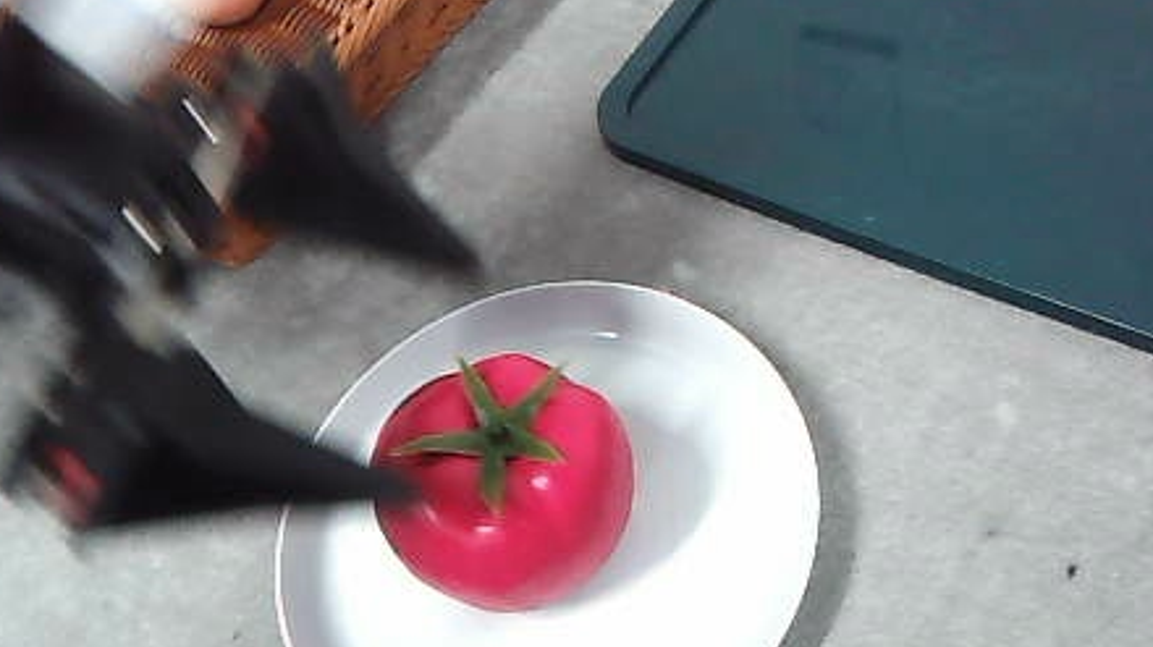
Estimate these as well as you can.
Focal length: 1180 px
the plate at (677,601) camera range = 14.6 inches
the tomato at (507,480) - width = 3.1 inches
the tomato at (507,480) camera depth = 13.1 inches
